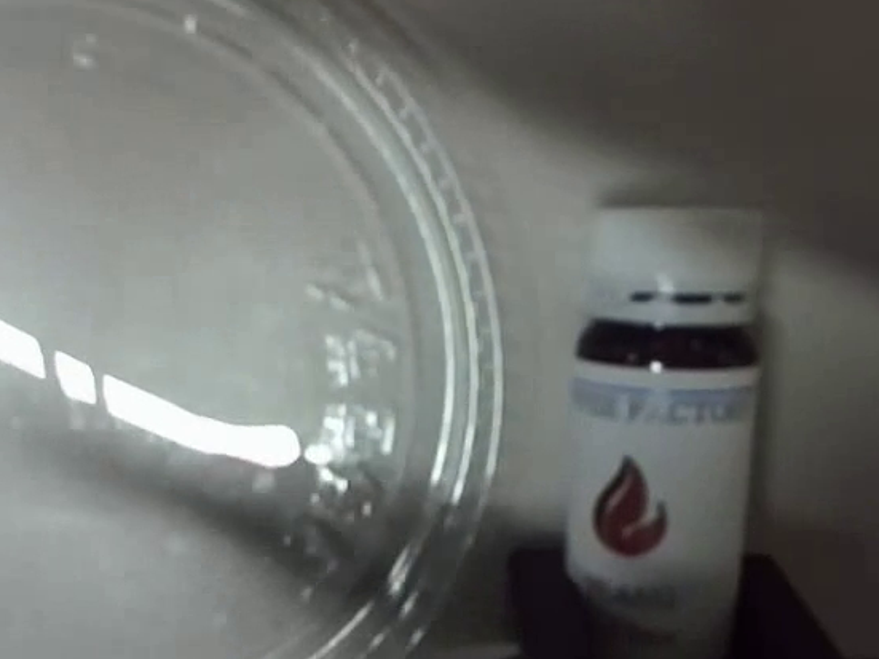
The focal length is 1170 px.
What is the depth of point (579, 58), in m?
0.16
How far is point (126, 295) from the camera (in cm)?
16.3
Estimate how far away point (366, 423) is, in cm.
16.8
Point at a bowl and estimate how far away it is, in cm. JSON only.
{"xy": [48, 589], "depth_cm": 17.2}
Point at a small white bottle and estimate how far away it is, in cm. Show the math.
Position in the image: (662, 479)
Endpoints: (566, 493), (753, 507)
Size in the image = √((753 - 566)² + (507 - 493)²) = 188 px
Actual size ≈ 2.5 cm
Distance = focal length × actual size / size in the image = 1170 × 2.5 / 188 = 15.6 cm
